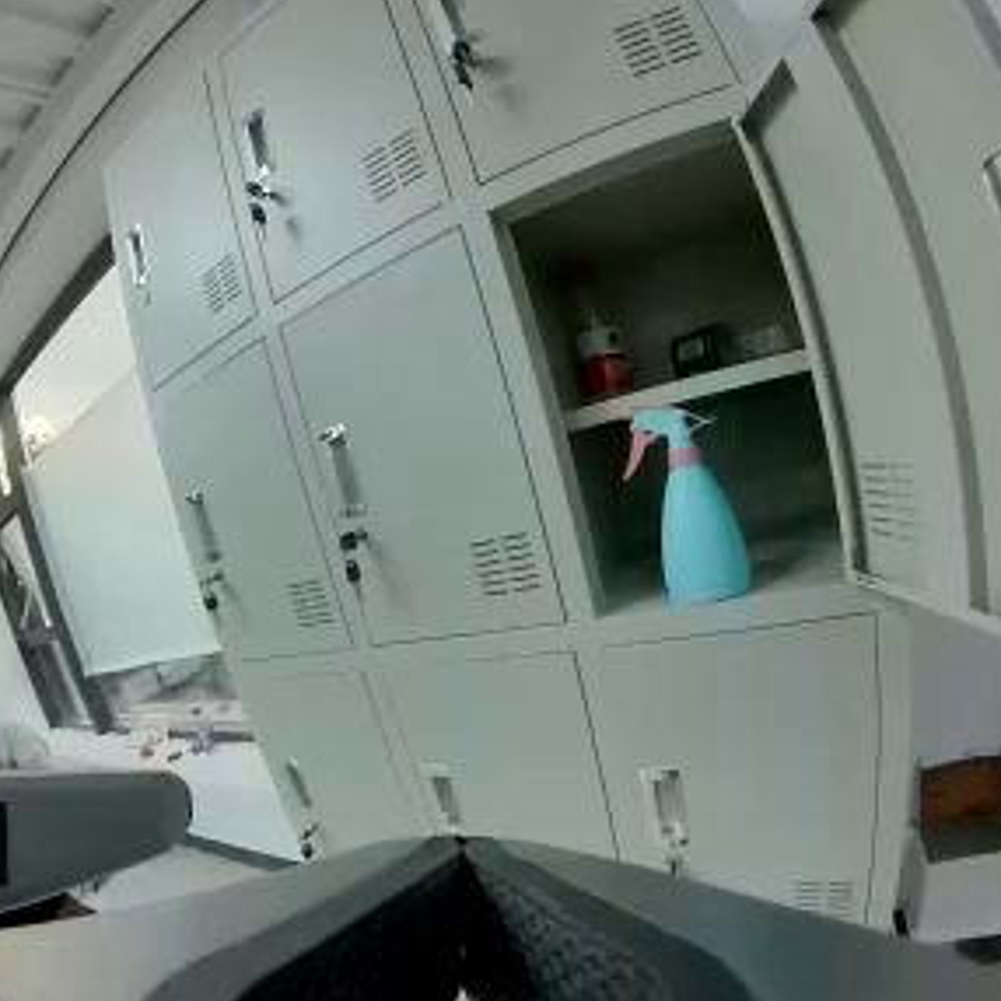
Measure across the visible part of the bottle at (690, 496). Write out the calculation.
Physical size ≈ 18.9 cm
Endpoints: (672, 408), (713, 603)
Size in the image = √((713 − 672)² + (603 − 408)²) = 199 px
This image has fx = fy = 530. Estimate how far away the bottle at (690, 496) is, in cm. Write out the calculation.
Distance from the camera = focal length × physical size / size in the image = 530 × 18.9 / 199 = 50.3 cm
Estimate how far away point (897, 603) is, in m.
0.387
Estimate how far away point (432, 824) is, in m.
0.694
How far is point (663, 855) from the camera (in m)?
0.544
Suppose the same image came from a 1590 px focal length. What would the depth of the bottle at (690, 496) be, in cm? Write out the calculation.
Distance from the camera = focal length × physical size / size in the image = 1590 × 18.9 / 199 = 151.0 cm
